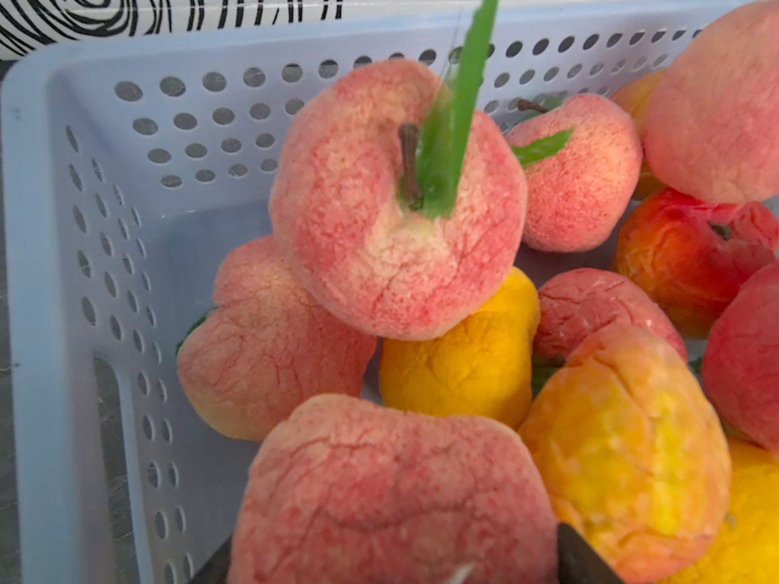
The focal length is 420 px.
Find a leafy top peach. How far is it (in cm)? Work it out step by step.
Position in the image: (397, 218)
Endpoints: (302, 113), (493, 294)
Size in pixels = √((493 - 302)² + (294 - 113)²) = 263 px
Actual size ≈ 6.8 cm
Depth = focal length · actual size / size in pixels = 420 · 6.8 / 263 = 10.9 cm
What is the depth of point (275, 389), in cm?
13.6
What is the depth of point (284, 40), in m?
0.155
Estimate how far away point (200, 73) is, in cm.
15.3
